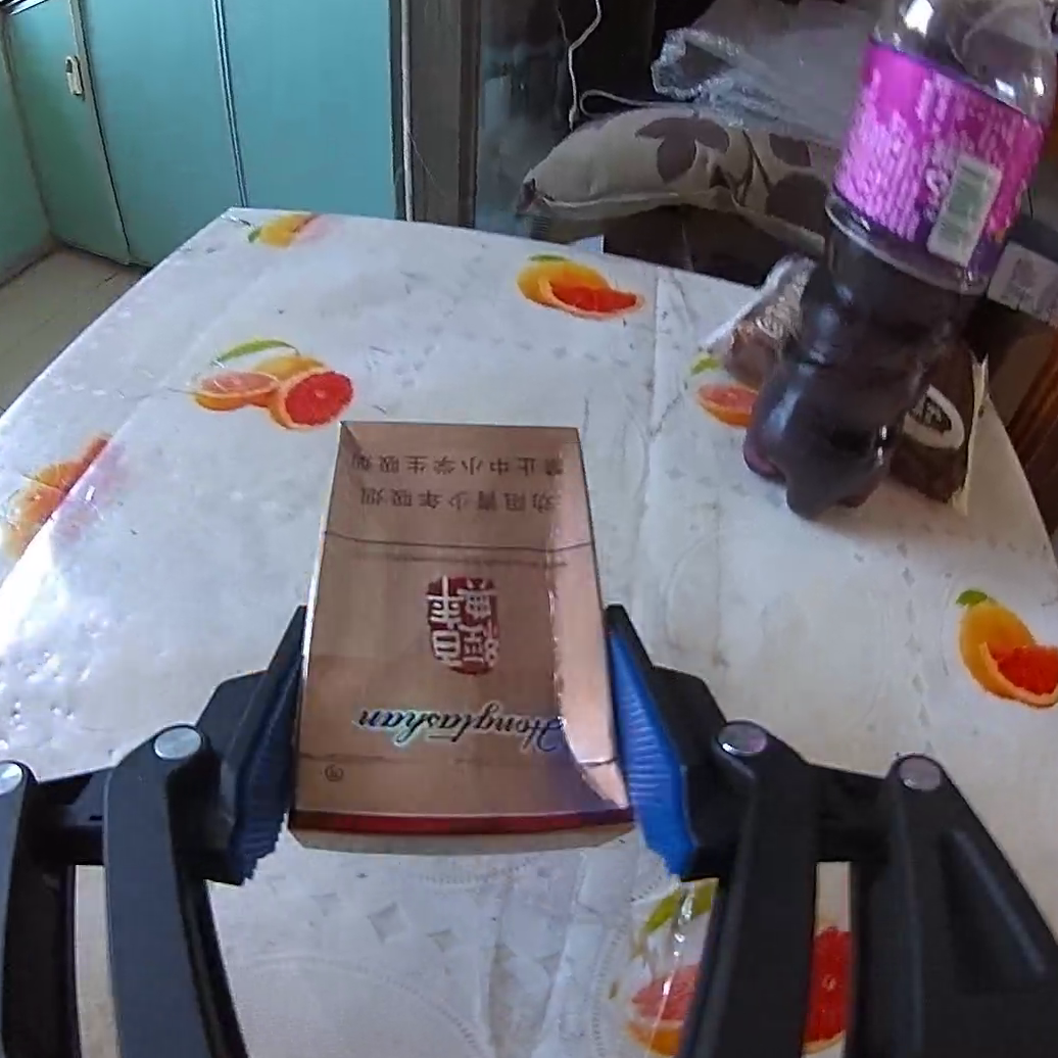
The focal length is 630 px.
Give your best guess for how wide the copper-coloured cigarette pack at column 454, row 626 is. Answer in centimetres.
5.3 centimetres.
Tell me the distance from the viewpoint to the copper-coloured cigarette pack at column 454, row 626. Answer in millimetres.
108 millimetres.
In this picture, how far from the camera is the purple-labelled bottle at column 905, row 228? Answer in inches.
5.5 inches.
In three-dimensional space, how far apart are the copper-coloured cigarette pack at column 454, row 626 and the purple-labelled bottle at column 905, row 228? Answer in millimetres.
164 millimetres.
